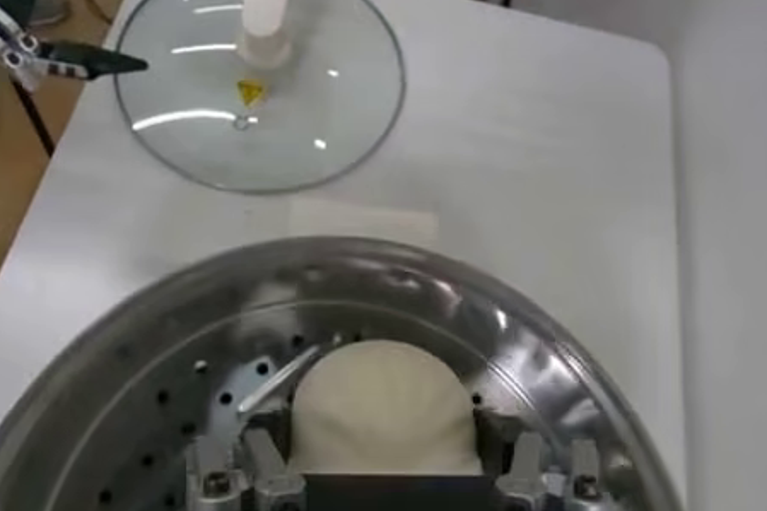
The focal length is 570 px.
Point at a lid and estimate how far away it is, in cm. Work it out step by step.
Position in the image: (260, 130)
Edges: (117, 82), (403, 82)
Span in pixels = 403 − 117 = 286 px
Real span ≈ 27.7 cm
Distance from the camera = focal length × real span / span in pixels = 570 × 27.7 / 286 = 55.2 cm
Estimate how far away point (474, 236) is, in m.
0.525
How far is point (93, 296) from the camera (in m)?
0.466
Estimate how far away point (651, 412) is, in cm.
48.1
